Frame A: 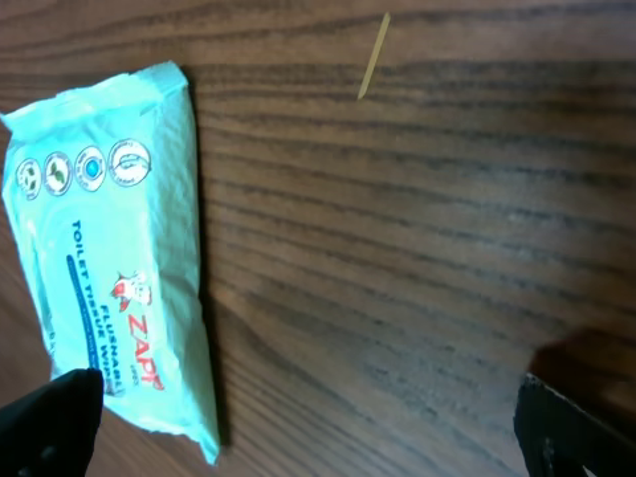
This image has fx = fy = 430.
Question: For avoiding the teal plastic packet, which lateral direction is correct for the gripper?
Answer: right

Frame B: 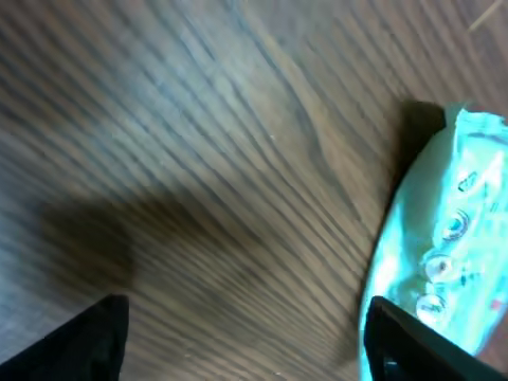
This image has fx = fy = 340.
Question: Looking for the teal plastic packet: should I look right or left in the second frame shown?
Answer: right

